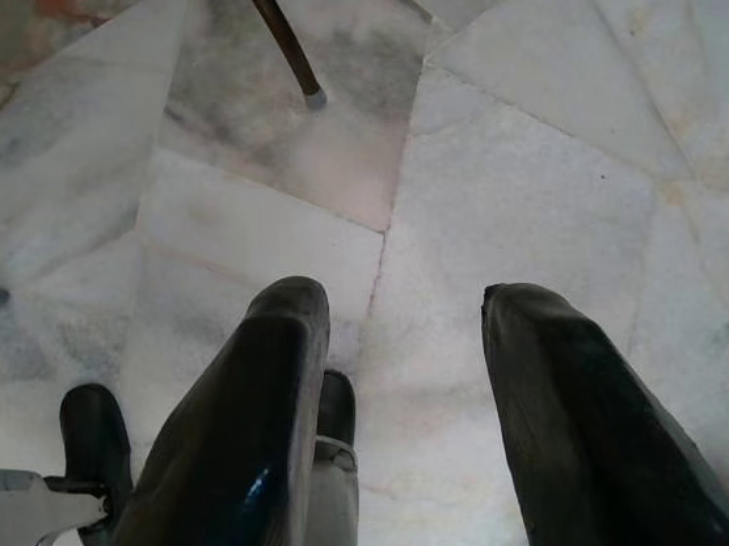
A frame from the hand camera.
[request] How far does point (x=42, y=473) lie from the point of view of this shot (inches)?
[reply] 25.1 in, roughly.
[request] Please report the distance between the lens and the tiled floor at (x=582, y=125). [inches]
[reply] Roughly 26.1 in from the viewpoint.
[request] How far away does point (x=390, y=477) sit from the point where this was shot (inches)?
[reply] The camera is 25.0 in from point (x=390, y=477).
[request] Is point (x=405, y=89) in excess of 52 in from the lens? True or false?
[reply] False.
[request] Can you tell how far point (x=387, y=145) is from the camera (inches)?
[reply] It's roughly 25.9 in from the lens.
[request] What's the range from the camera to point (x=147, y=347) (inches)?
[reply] Maybe 25.4 in.
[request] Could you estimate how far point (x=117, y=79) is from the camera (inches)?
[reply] The camera is 26.3 in from point (x=117, y=79).
